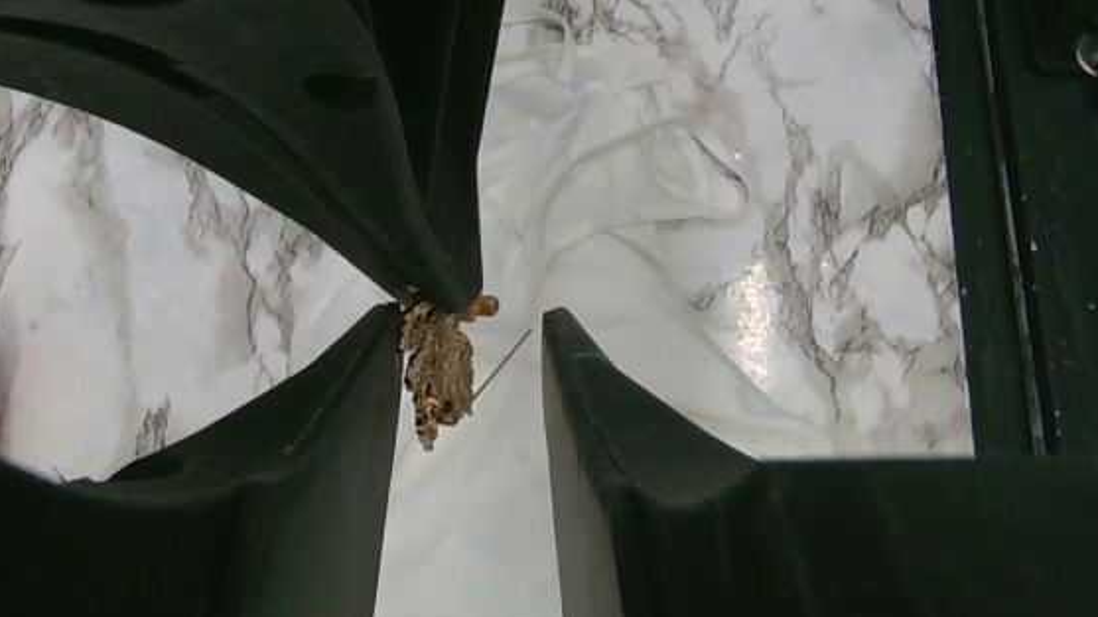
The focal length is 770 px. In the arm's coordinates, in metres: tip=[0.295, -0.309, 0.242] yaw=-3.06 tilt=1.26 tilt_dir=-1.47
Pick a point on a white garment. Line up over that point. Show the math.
White garment: at (602, 154)
Spot straight below the gripper: (475, 336)
Offset right in the image ≈ 0.044 m
Offset up in the image ≈ 0.142 m
Image right, in the arm's axes = (cos(yaw), sin(yaw)) = (cos(-3.06), sin(-3.06)) = (-0.997, -0.082)
Image up, in the arm's axes = (-sin(yaw), cos(yaw)) = (0.082, -0.997)
Move = offset right × image right + offset up × image up = 0.044 × (-0.997, -0.082) + 0.142 × (0.082, -0.997) = (-0.032, -0.145) m
New position = tip + move = (0.295, -0.309) + (-0.032, -0.145) = (0.263, -0.454) m
Length of the move = √((-0.032)² + (-0.145)²) = 0.148 m
Already lined up (within 0.02 m)? 0.148 ≥ 0.02, so no
